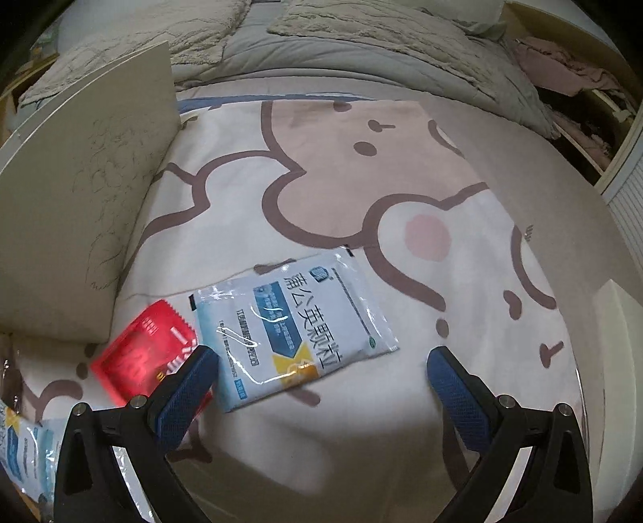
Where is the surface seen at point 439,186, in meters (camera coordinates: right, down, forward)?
(0.109, -0.085, 0.206)

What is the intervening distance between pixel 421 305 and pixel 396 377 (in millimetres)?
47

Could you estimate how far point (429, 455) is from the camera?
0.095m

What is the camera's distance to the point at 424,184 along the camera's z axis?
0.672 feet

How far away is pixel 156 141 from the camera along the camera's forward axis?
166mm

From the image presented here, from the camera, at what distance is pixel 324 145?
8.78 inches

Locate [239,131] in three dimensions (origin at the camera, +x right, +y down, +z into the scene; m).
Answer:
(-0.087, -0.149, 0.214)

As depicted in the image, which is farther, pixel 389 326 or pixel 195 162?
pixel 195 162

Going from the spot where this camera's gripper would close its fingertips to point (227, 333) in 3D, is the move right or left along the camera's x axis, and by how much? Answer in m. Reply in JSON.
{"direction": "left", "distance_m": 0.050}

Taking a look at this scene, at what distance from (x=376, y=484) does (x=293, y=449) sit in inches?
1.79

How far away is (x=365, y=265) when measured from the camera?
0.152 meters

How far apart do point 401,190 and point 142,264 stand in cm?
20.7

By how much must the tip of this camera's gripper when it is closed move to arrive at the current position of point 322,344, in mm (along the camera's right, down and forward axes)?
(-2, -3, -11)

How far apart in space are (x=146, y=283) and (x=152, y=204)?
0.222ft

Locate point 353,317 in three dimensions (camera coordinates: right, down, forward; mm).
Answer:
(16, 21, 130)

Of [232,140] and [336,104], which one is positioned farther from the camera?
[336,104]

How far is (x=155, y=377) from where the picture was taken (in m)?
0.100

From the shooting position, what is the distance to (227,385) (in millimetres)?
104

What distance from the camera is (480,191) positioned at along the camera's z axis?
0.204 metres

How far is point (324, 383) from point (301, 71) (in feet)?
1.999

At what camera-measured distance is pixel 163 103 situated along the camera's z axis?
0.162 metres

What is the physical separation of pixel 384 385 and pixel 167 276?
13.9 cm

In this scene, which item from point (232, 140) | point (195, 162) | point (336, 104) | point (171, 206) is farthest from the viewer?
point (336, 104)

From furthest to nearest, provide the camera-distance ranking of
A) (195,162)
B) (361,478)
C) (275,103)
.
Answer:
(275,103) > (195,162) > (361,478)

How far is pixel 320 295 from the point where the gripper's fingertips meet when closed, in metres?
0.027

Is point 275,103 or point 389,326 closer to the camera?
point 389,326

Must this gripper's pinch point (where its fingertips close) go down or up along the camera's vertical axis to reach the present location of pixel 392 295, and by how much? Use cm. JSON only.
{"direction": "up", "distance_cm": 2.5}
